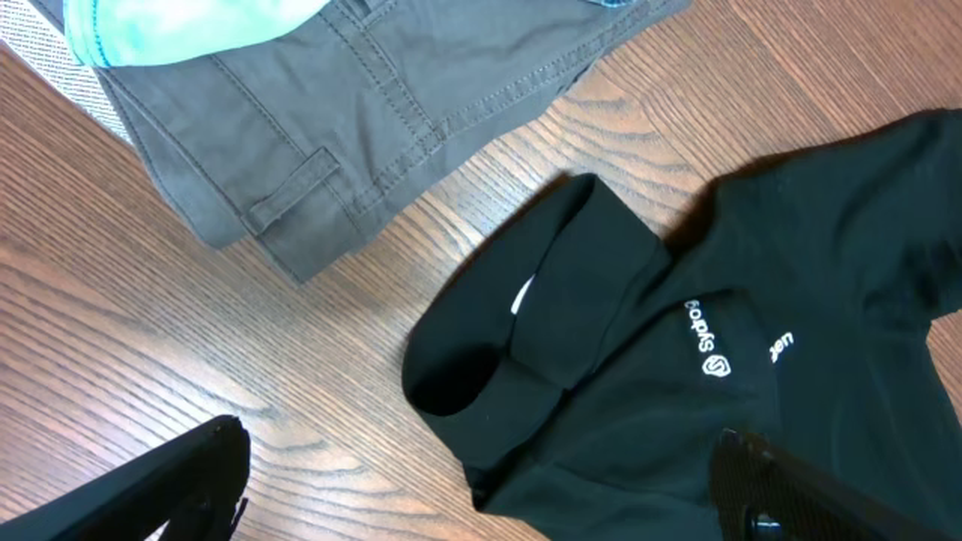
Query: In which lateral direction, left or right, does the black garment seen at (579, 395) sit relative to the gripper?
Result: right
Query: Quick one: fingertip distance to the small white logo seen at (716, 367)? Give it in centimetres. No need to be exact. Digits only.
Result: 26
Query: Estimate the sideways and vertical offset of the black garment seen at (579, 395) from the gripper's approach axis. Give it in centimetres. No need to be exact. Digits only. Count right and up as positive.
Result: [6, -13]
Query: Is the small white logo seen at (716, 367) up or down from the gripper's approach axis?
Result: down
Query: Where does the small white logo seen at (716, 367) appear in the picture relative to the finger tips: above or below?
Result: above
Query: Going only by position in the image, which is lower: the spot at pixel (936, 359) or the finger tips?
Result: the finger tips
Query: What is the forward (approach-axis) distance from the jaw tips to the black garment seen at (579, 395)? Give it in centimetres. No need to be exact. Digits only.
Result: 17
